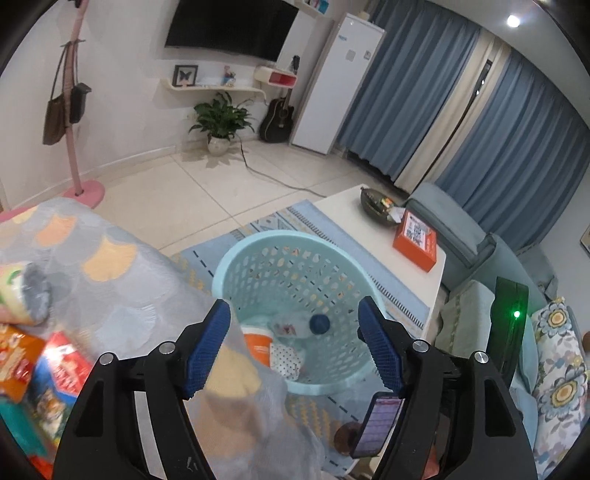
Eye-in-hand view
<question>Depth to pixel <365, 133>, please. (in cm) Answer in a sentence.</question>
<answer>I'd say 235 cm.</answer>
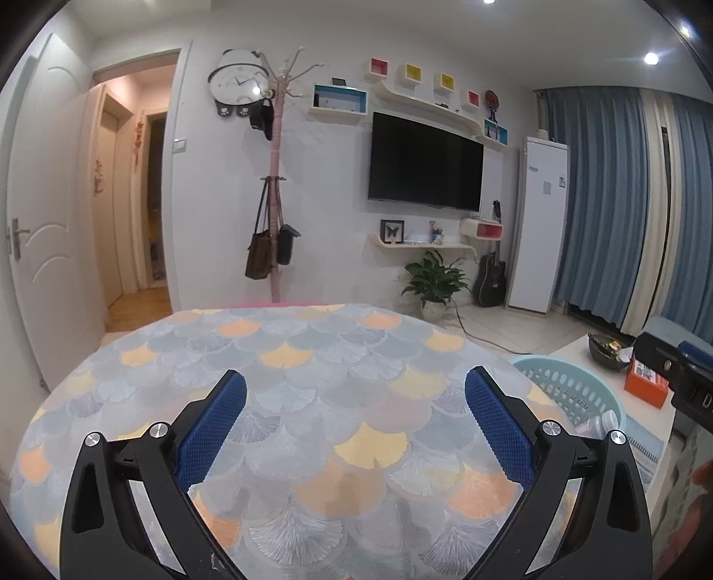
<question>Depth to pixel <452, 222>, please. (in cm) Answer in a sentence.</question>
<answer>I'd say 214 cm.</answer>
